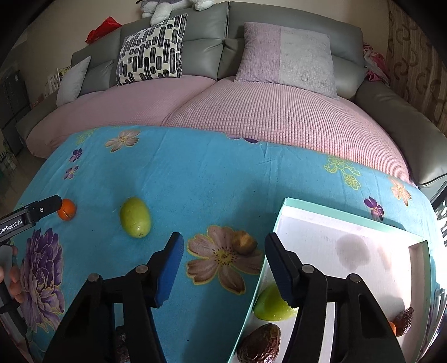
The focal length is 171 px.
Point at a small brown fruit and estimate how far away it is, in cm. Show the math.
Position in the image: (244, 242)
Endpoints: (236, 251), (250, 235)
Span in the image = √((250 − 236)² + (251 − 235)²) = 21 px
Real span ≈ 2.2 cm
Depth = focal length × real span ÷ span in the image = 171 × 2.2 ÷ 21 = 17.9 cm
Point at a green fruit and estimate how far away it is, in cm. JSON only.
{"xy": [269, 307], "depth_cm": 11.2}
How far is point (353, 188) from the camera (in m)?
0.22
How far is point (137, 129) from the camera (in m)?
0.34
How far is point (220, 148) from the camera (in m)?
0.28
